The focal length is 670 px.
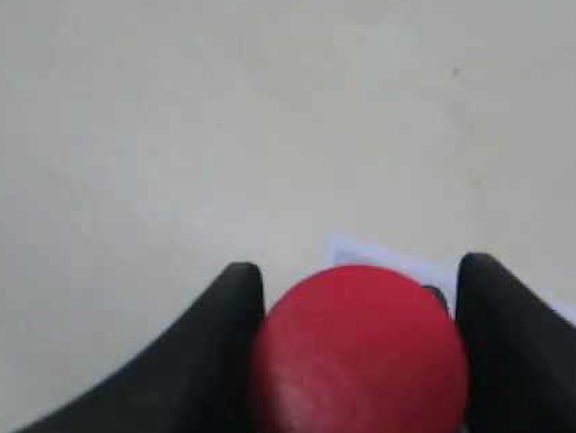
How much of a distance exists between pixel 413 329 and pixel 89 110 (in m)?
0.15

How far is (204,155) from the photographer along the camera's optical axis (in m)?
0.20

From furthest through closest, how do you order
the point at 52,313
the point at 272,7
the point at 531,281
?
the point at 272,7 > the point at 52,313 > the point at 531,281

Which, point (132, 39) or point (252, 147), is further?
point (132, 39)

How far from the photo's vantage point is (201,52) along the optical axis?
0.21m

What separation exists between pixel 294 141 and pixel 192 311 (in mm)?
106

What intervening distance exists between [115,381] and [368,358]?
3.5 cm

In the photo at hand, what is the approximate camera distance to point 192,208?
0.648 ft

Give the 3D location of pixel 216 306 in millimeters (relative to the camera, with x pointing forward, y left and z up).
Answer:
(100, 10, -13)

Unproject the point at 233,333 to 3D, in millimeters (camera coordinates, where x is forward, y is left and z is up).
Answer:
(95, 7, -16)

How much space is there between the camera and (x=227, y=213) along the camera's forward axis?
0.20m

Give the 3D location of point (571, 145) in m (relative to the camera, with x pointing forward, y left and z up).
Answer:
(0.180, -0.078, 0.019)

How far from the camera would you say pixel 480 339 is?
10.0cm

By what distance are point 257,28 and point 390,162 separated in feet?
0.21

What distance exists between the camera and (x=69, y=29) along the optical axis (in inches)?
9.02

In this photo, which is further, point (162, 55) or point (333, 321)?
point (162, 55)

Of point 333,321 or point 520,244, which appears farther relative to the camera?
point 520,244

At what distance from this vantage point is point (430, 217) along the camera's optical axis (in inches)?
7.16

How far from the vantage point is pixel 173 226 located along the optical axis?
197 millimetres

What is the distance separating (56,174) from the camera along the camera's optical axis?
21.1 cm

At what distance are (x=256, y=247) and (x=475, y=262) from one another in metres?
0.09

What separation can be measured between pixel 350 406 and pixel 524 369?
26 millimetres

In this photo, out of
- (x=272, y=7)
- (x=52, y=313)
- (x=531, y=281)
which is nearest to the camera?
(x=531, y=281)
